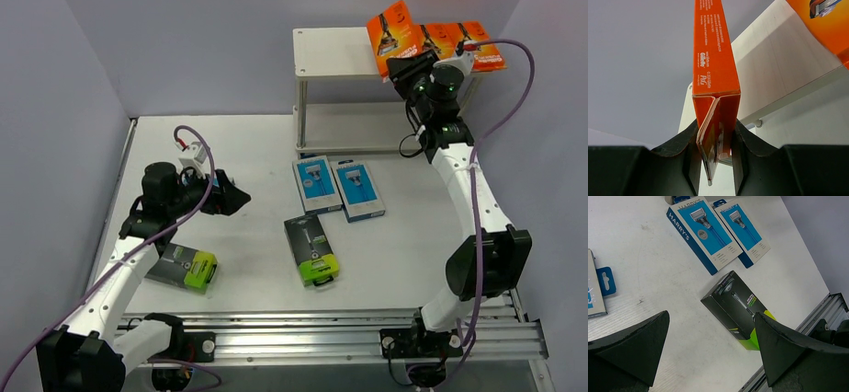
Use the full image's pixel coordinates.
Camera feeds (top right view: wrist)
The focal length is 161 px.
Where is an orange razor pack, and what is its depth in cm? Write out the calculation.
Position in the image: (714, 77)
Edges: (692, 92), (740, 92)
Apparent span = 740 - 692 = 48 px
Actual span ≈ 2.5 cm
Distance = focal length × actual span / apparent span = 161 × 2.5 / 48 = 8.4 cm
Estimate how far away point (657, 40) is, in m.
0.39
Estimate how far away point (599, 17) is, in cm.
34.6
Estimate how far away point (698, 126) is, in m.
0.10
